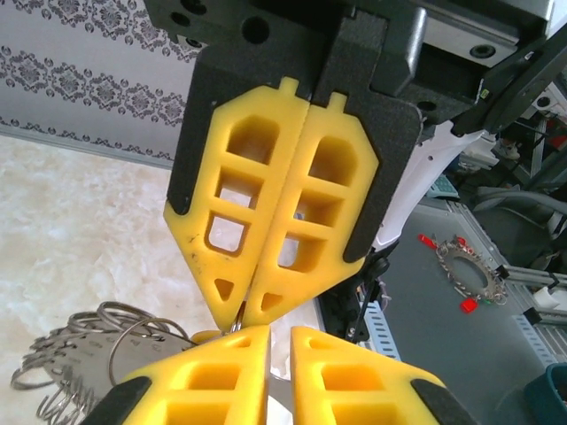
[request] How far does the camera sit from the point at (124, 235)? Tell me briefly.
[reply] Roughly 513 mm from the viewpoint.
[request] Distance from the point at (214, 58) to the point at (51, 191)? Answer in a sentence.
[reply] It's about 552 mm.
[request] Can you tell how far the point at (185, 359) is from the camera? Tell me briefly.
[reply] Somewhere near 72 mm.
